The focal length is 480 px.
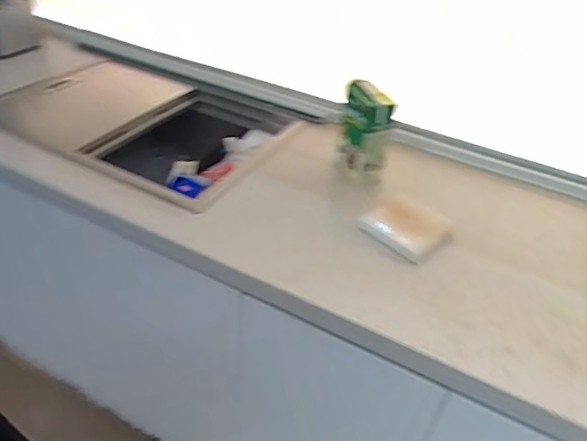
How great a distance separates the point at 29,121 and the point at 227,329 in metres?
0.85

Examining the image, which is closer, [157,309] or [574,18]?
[157,309]

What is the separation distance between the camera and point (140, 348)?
101.3cm

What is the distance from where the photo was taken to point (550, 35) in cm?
152.6

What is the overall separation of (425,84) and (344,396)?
1.22 metres

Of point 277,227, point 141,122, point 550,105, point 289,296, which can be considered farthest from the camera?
point 550,105

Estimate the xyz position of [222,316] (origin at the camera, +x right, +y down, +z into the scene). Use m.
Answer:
(-0.135, 0.181, 0.910)

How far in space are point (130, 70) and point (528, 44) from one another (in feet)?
3.86

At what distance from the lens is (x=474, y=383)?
0.63m

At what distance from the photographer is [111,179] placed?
35.26 inches

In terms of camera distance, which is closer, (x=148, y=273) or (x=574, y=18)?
(x=148, y=273)

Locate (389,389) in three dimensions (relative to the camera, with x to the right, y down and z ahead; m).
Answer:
(0.193, 0.340, 0.967)

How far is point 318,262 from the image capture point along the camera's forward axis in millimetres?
768

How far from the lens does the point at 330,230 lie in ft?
2.69

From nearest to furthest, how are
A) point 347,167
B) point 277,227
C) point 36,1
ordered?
point 277,227 → point 347,167 → point 36,1

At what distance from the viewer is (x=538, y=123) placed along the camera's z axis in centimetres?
172.9

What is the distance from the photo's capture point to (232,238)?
79.2cm

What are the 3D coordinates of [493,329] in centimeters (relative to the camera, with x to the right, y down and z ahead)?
(28.0, 15.2, 67.3)

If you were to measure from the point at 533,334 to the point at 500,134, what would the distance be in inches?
50.52

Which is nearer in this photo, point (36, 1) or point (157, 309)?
point (157, 309)

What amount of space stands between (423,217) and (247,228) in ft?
1.00

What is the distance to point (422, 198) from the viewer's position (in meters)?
0.86

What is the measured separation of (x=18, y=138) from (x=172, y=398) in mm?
642
